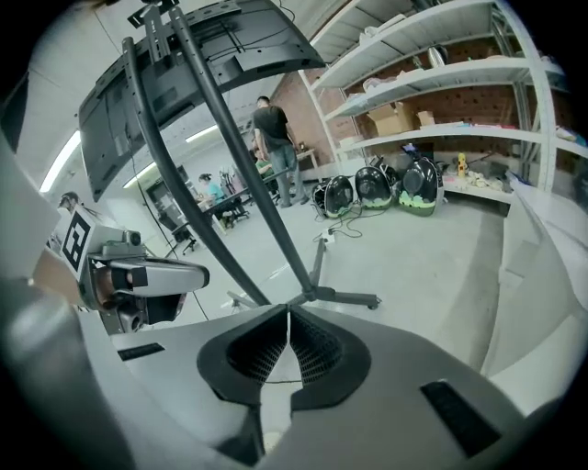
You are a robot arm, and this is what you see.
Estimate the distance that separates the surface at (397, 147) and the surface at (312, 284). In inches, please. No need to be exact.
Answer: It's about 79 in.
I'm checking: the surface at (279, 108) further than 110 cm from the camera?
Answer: Yes
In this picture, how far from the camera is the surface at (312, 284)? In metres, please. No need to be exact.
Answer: That's 0.61 m.
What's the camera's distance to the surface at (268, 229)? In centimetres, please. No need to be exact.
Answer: 186 cm from the camera.
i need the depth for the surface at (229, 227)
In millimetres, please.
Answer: The camera is 2886 mm from the surface at (229, 227).
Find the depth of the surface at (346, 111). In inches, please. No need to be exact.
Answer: It's roughly 47 in from the lens.
